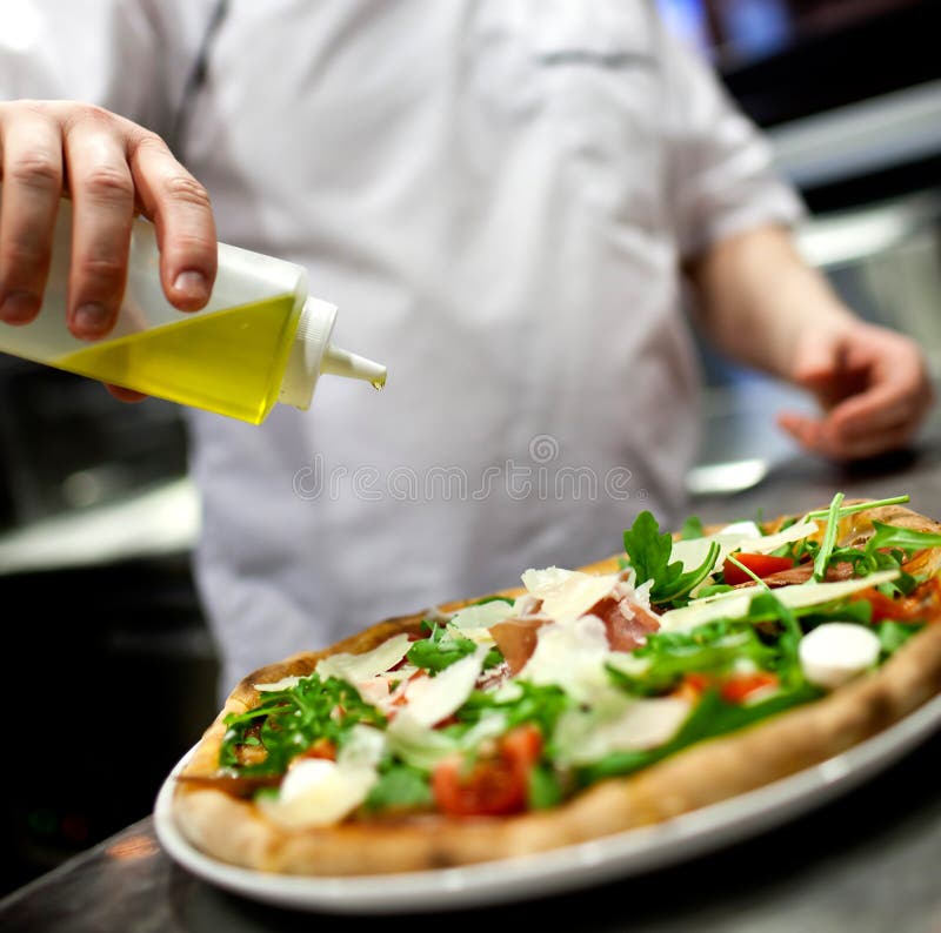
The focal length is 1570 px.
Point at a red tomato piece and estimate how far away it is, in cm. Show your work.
Pixel: (488, 778)
Edge pixels: (438, 806), (541, 747)
Span in the image = √((541 - 438)² + (806 - 747)²) = 119 px
Real span ≈ 3.4 cm
Depth = focal length · real span / span in the image = 1570 · 3.4 / 119 = 44.9 cm
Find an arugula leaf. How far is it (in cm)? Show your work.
Pixel: (696, 731)
Edge pixels: (576, 778), (812, 686)
Span in the image = √((812 - 576)² + (778 - 686)²) = 253 px
Real span ≈ 7.0 cm
Depth = focal length · real span / span in the image = 1570 · 7.0 / 253 = 43.4 cm
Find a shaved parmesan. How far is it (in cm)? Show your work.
Pixel: (782, 593)
Edge pixels: (660, 619), (898, 575)
Span in the image = √((898 - 660)² + (619 - 575)²) = 242 px
Real span ≈ 7.8 cm
Depth = focal length · real span / span in the image = 1570 · 7.8 / 242 = 50.6 cm
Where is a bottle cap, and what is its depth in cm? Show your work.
Pixel: (321, 357)
Edge pixels: (306, 409), (328, 302)
Span in the image = √((328 - 306)² + (409 - 302)²) = 109 px
Real span ≈ 3.9 cm
Depth = focal length · real span / span in the image = 1570 · 3.9 / 109 = 56.2 cm
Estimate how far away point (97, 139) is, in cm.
52.9
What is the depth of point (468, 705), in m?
0.497
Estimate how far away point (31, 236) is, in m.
0.494
